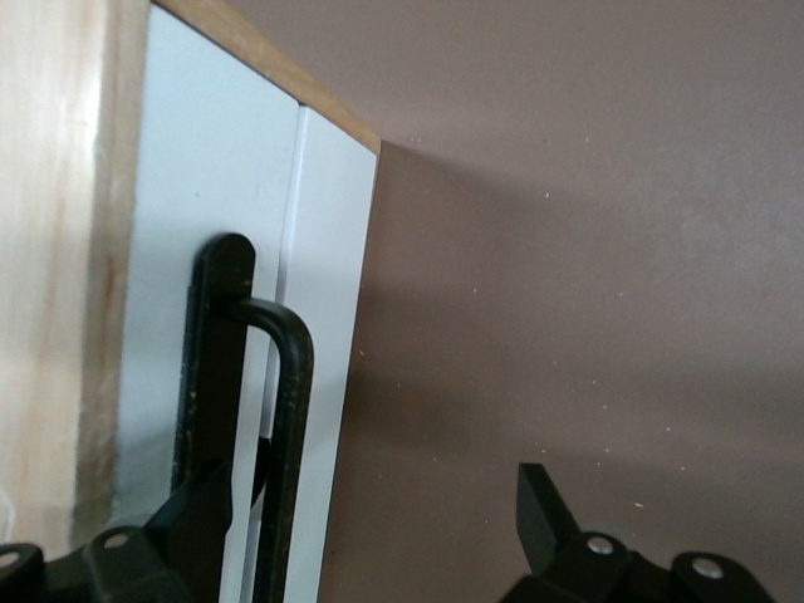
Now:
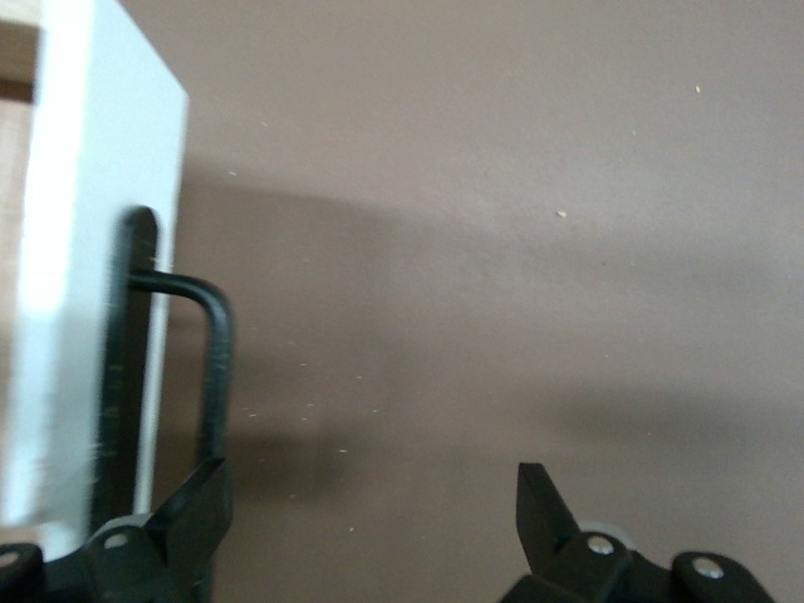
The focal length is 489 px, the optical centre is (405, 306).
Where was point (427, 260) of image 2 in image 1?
[774, 304]
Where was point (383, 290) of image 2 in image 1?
[711, 335]
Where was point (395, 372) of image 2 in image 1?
[714, 430]
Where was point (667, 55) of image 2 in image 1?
out of view
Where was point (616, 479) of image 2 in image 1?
out of view
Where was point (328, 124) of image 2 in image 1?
[662, 138]
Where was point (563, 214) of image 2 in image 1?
out of view
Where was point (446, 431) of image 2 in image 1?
[774, 509]
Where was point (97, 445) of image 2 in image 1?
moved
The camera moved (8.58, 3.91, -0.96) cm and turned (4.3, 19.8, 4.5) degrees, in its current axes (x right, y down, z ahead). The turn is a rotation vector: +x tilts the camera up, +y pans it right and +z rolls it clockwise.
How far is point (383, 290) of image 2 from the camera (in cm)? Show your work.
Match in image 1: (711, 335)
Lens distortion: small
Corrected for the turn = (711, 335) rotated by (-4.3, -19.8, -4.5) degrees = (515, 351)
Parallax in x = 515 - 383 = 132 px
Pixels from centre = 515 - 405 = 110 px
Depth = (focal length * move right - pixels from centre * move ahead) / parallax = (489 * 8.58 - 110 * (-0.96)) / 132 = (4195.62 - (-105.6)) / 132 = 4301.22 / 132 = 32.6 cm
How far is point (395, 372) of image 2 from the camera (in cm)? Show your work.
Match in image 1: (714, 430)
Lens distortion: small
Corrected for the turn = (714, 430) rotated by (-4.3, -19.8, -4.5) degrees = (525, 434)
Parallax in x = 525 - 395 = 130 px
Pixels from centre = 525 - 405 = 120 px
Depth = (focal length * move right - pixels from centre * move ahead) / parallax = (489 * 8.58 - 120 * (-0.96)) / 130 = (4195.62 - (-115.2)) / 130 = 4310.82 / 130 = 33.2 cm
